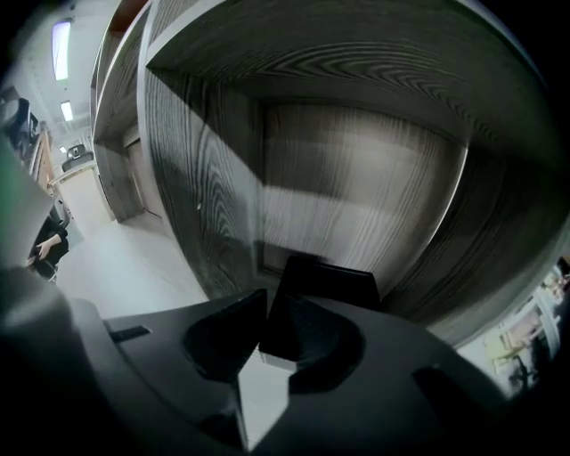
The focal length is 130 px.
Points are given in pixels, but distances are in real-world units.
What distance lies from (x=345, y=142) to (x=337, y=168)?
0.089 feet

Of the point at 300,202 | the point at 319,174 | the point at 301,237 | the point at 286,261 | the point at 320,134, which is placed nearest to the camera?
the point at 320,134

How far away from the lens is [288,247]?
205 mm

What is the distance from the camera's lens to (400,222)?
0.402 ft

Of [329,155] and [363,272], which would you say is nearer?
[329,155]

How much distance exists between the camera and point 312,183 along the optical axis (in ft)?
0.481

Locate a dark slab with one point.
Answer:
(325, 278)

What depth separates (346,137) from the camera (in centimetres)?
10.8

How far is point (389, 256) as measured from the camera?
145mm

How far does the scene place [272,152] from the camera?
0.146 meters

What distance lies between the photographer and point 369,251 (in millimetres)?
156

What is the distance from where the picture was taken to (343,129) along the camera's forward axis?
106mm

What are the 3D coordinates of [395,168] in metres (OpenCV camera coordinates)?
(0.115, -0.059, 0.102)

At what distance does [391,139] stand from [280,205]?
146 mm

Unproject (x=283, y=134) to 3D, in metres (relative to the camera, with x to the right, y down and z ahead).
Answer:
(0.004, -0.105, 0.131)

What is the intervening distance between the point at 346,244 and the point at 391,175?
9.8cm

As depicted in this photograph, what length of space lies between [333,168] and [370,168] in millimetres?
39

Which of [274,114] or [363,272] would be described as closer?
[274,114]
